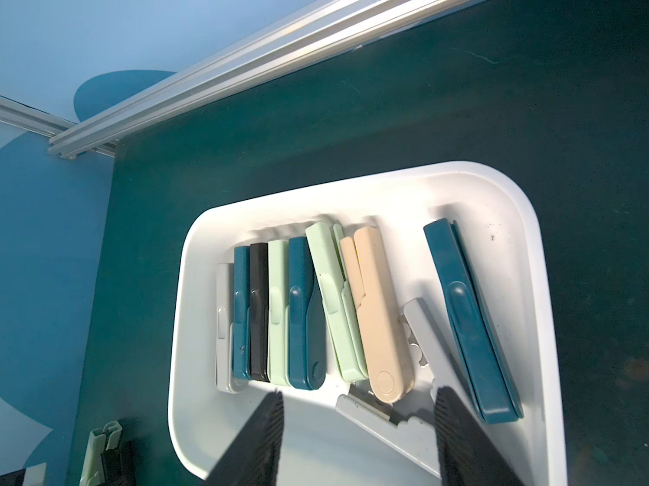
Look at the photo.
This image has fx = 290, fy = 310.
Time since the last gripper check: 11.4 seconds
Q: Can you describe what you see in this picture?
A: A white plastic tub on a dark green surface holds several slim, stapler-like items in blue, green, black, beige and grey, with dark gripper fingers at the bottom edge and a metal rail and blue panels behind.
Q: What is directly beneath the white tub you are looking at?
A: The white tub is on a dark green surface.
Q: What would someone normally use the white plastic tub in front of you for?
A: It is normally used for holding and storing small items.
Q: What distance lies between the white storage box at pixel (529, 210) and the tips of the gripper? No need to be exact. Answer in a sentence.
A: Measured at the fingertips, my distance to the white storage box at pixel (529, 210) is 6 inches.
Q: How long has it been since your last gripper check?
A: It has been 11.4 seconds since my last gripper check.
